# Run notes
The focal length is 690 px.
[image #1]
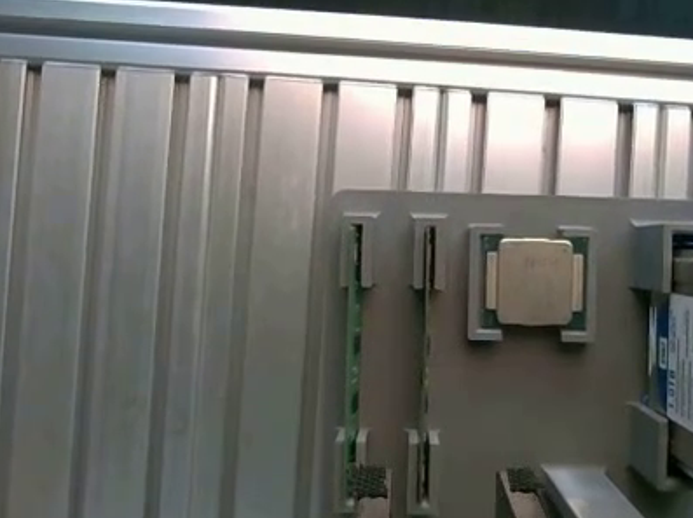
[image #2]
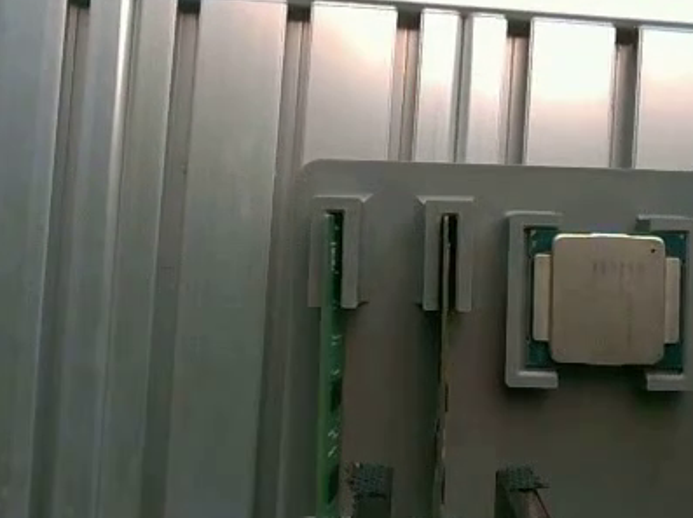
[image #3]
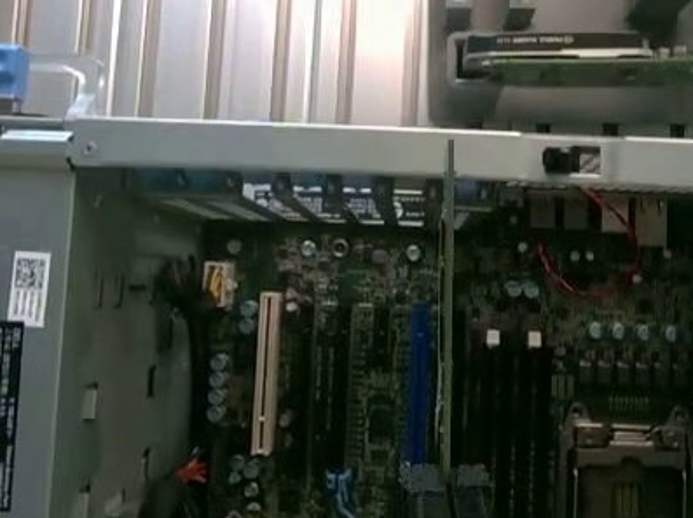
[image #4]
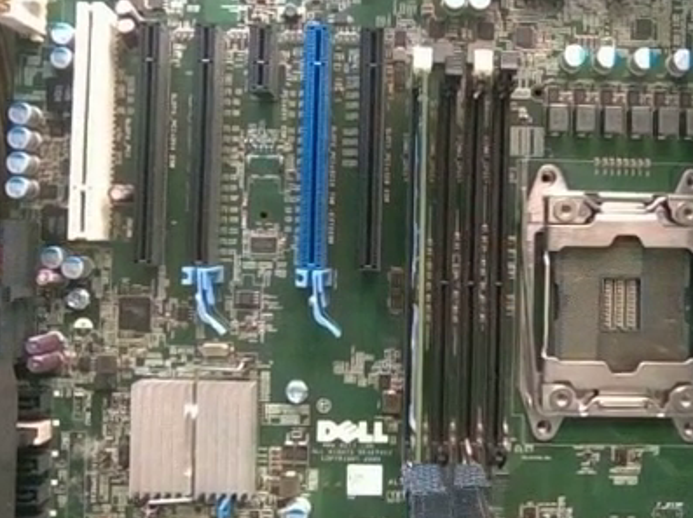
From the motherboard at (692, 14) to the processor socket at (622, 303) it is 11.5cm.
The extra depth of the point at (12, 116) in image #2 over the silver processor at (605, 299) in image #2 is 3.5cm.
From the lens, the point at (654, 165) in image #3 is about 22.5cm away.
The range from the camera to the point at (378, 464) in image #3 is 37.8cm.
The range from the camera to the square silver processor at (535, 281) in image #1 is 34.0cm.
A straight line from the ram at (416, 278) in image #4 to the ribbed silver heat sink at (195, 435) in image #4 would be 10.0cm long.
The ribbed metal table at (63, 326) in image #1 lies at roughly 37.8cm from the camera.
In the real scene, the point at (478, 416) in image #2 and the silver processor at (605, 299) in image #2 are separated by 5.9cm, point to point.
